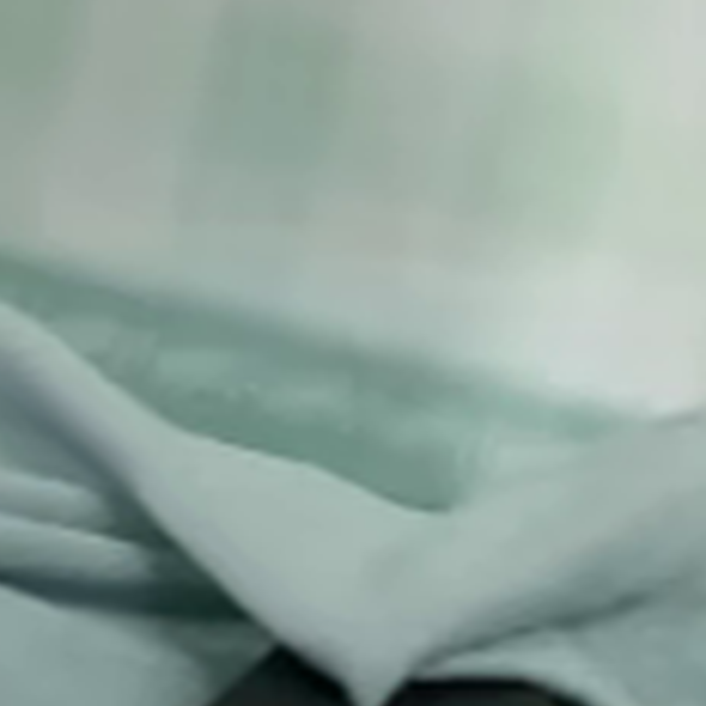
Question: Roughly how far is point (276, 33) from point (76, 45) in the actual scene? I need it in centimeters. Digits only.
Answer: 6.0

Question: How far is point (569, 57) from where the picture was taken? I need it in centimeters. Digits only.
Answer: 40.0

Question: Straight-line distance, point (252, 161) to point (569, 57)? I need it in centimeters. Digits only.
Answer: 9.7

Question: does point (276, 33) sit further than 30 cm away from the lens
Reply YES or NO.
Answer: YES

